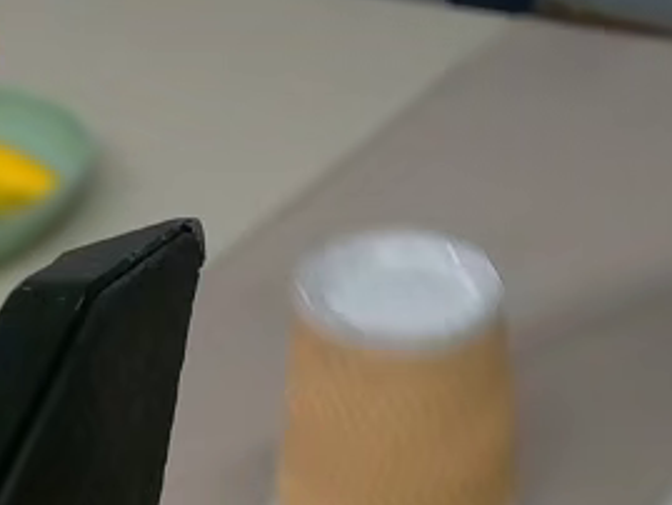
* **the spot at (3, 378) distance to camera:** 7 cm.
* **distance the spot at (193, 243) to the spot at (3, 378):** 3 cm.
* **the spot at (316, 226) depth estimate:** 45 cm.
